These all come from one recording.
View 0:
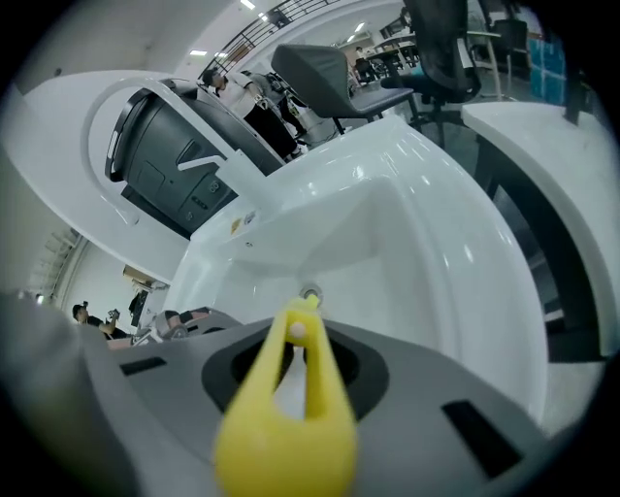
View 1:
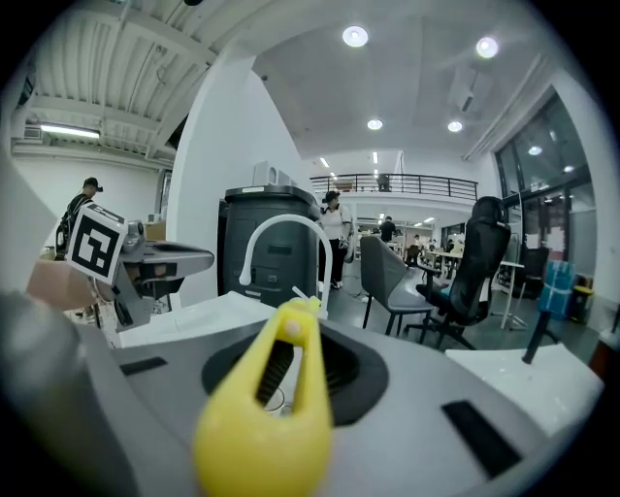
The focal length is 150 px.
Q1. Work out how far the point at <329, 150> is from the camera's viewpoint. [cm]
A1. 545.5 cm

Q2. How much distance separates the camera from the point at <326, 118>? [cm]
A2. 420.4 cm

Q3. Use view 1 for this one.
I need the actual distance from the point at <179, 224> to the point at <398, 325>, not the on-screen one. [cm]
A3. 167.2 cm

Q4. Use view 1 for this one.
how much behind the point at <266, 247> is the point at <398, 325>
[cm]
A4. 32.2 cm

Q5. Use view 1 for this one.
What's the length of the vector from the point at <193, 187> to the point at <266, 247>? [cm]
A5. 50.0 cm

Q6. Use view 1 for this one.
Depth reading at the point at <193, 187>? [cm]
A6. 59.2 cm

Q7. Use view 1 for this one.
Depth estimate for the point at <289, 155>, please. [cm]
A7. 285.7 cm

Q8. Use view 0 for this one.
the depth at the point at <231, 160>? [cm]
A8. 17.6 cm

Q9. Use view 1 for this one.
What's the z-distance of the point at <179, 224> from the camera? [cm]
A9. 56.0 cm

